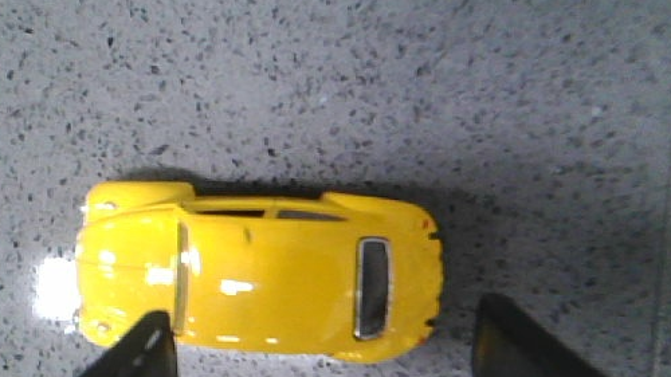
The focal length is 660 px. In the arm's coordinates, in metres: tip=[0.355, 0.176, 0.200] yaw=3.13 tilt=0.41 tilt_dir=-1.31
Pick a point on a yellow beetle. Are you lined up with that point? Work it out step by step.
Yellow beetle: pixel (333, 274)
Going straight down, the gripper lands at: (359, 303)
Error right in the image ≈ -0.006 m
Error up in the image ≈ 0.008 m
Image right, in the arm's axes = (cos(yaw), sin(yaw)) = (cos(3.13), sin(3.13)) = (-1.000, 0.012)
Image up, in the arm's axes = (-sin(yaw), cos(yaw)) = (-0.012, -1.000)
Move = error right × image right + error up × image up = -0.006 × (-1.000, 0.012) + 0.008 × (-0.012, -1.000) = (0.006, -0.008) m
Target = tip + move = (0.355, 0.176) + (0.006, -0.008) = (0.361, 0.168) m
Distance to move = √(0.006² + (-0.008)²) = 0.010 m
Lined up (within 0.02 m)? 0.010 < 0.02, so yes
